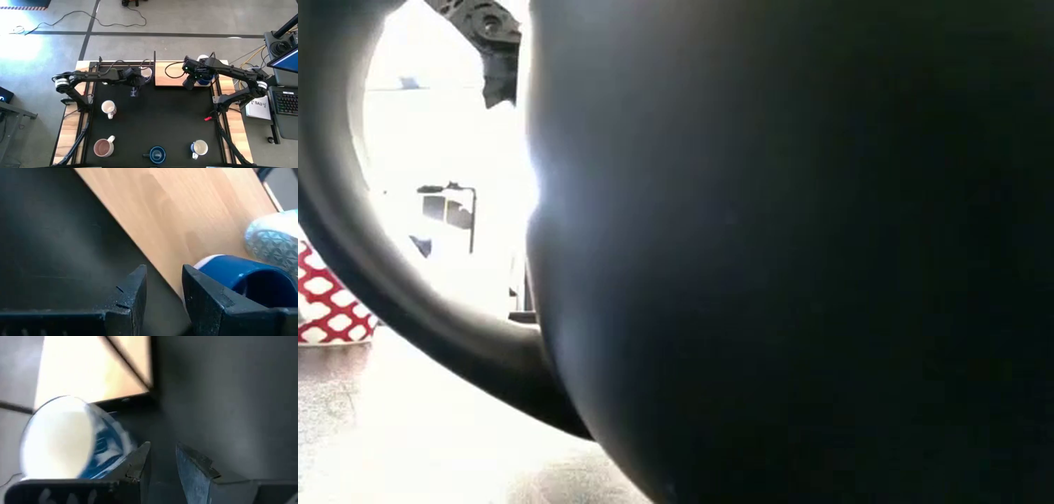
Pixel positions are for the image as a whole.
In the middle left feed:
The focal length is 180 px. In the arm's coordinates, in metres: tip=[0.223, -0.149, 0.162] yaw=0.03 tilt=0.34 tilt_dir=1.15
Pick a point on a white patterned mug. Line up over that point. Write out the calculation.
White patterned mug: pixel (290, 242)
Spot straight below the gripper: (146, 255)
Gap right in the image ≈ 0.139 m
Gap up in the image ≈ 0.018 m
Image right, in the arm's axes = (cos(yaw), sin(yaw)) = (cos(0.03), sin(0.03)) = (1.000, 0.030)
Image up, in the arm's axes = (-sin(yaw), cos(yaw)) = (-0.030, 1.000)
Move = gap right · image right + gap up · image up = 0.139 · (1.000, 0.030) + 0.018 · (-0.030, 1.000) = (0.138, 0.022) m
Target = tip + move = (0.223, -0.149) + (0.138, 0.022) = (0.361, -0.127) m
Length of the move = √(0.138² + 0.022²) = 0.140 m
Already lined up (within 0.02 m)? 0.140 ≥ 0.02, so no
